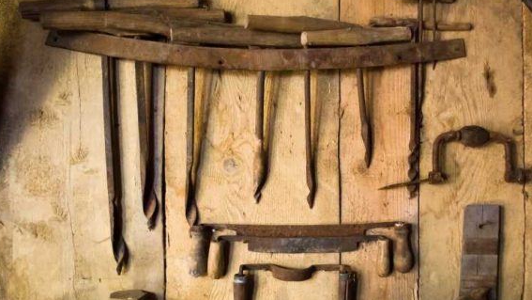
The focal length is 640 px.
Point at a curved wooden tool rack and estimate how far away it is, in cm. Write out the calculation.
Location: (257, 54)
Edges: (46, 42), (463, 56)
Size in the image = √((463 - 46)² + (56 - 42)²) = 417 px
Actual size ≈ 85.1 cm
Depth = focal length · actual size / size in the image = 640 · 85.1 / 417 = 130.6 cm
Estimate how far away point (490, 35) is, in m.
1.40
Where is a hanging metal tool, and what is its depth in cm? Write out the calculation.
Location: (114, 162)
Edges: (108, 56), (119, 273)
Size in the image = √((119 - 108)² + (273 - 56)²) = 217 px
Actual size ≈ 44.2 cm
Depth = focal length · actual size / size in the image = 640 · 44.2 / 217 = 130.4 cm
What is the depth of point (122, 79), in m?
1.32
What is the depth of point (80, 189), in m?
1.32
